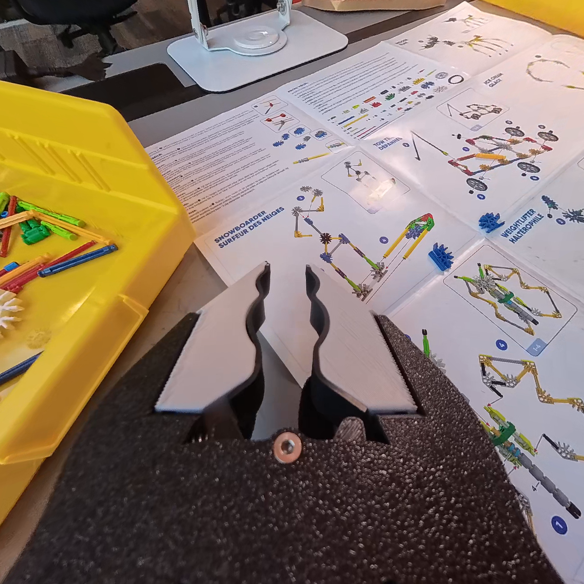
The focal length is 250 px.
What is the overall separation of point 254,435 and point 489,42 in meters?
0.54

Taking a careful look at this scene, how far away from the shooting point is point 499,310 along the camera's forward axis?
16.9 cm

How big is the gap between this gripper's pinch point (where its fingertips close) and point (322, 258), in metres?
0.05

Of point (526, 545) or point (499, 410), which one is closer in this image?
point (526, 545)

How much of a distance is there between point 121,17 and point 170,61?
5.695ft

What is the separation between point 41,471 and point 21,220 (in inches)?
7.53

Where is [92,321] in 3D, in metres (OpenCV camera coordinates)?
(-0.098, 0.014, 0.121)

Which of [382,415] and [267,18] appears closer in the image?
[382,415]

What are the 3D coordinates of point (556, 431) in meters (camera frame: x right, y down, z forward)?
(0.148, 0.078, 0.137)

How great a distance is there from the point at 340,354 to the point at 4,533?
7.75 inches

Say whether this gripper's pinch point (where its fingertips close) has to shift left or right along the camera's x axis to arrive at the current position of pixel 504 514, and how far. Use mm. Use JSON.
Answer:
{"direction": "right", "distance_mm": 40}

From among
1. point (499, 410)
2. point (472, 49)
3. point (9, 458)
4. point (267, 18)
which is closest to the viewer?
point (9, 458)

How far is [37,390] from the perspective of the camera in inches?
4.21

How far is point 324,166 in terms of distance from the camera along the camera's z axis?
0.781 ft

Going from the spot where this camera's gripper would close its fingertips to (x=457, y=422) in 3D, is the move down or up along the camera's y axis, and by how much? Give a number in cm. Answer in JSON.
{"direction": "down", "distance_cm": 4.7}

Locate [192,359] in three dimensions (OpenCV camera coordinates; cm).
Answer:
(-3.1, 2.1, 7.6)

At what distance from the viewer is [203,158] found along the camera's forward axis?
0.813ft

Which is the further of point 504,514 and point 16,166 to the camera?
point 16,166

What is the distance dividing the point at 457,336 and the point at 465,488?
0.14 m

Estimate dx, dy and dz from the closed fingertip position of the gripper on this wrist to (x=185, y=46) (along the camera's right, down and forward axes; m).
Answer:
(-0.153, -0.339, 0.200)

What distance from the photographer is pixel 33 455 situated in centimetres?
10.8

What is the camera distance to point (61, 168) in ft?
0.51

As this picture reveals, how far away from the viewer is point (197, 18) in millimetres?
309

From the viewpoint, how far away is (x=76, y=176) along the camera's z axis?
15.7 centimetres

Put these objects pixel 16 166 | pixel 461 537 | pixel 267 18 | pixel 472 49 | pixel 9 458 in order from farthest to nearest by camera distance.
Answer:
pixel 267 18 → pixel 472 49 → pixel 16 166 → pixel 9 458 → pixel 461 537

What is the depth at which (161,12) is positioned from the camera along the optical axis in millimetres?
2199

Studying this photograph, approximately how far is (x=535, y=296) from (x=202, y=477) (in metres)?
0.23
